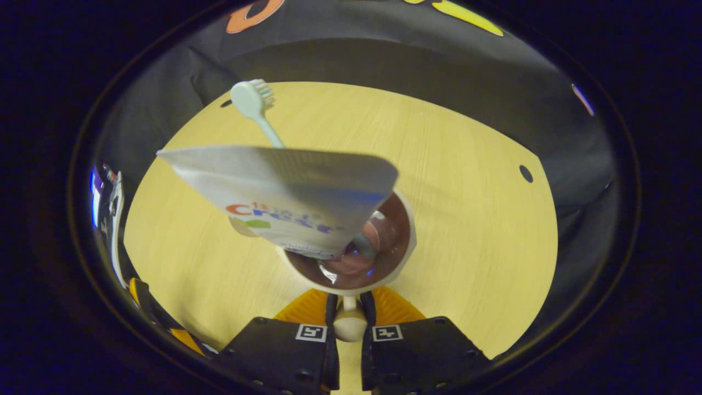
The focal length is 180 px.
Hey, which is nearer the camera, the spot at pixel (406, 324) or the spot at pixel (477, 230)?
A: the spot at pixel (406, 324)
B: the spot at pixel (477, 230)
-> A: the spot at pixel (406, 324)
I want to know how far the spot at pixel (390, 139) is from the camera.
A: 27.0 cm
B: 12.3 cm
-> A: 27.0 cm
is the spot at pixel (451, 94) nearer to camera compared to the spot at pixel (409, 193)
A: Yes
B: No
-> B: No
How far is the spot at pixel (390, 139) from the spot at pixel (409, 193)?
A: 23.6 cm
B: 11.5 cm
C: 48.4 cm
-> B: 11.5 cm
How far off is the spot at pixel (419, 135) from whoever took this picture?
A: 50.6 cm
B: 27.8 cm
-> B: 27.8 cm
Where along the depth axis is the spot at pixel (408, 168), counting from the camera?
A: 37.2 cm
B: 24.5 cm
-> B: 24.5 cm
